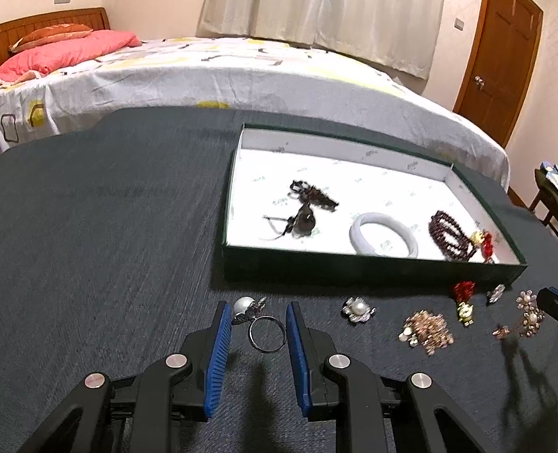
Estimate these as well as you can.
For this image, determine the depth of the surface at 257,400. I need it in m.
0.126 m
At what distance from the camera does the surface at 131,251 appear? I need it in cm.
18.8 cm
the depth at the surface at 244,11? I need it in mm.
1401 mm
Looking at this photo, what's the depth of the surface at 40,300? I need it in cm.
13.6 cm
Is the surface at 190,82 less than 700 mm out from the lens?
yes
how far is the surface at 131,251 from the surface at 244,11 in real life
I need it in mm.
1923 mm
